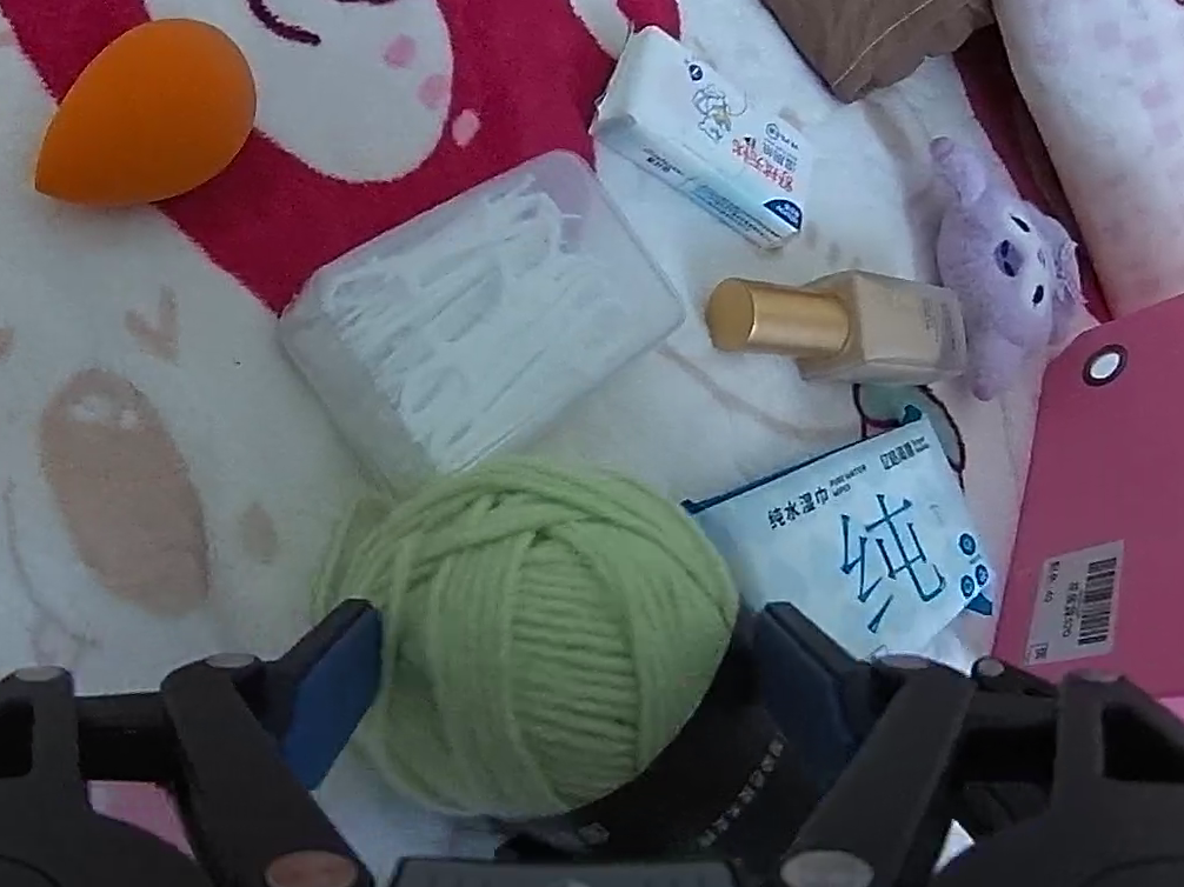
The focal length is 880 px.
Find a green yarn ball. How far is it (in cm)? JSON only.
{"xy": [544, 632], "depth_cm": 13.6}
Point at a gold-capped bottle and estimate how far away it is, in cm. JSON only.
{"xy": [838, 320], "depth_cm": 28.3}
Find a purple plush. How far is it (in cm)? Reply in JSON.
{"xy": [1003, 267], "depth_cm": 32.7}
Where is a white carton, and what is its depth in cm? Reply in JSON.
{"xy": [709, 144], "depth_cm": 27.3}
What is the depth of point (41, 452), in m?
0.16
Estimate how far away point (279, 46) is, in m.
0.21
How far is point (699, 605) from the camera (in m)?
0.14
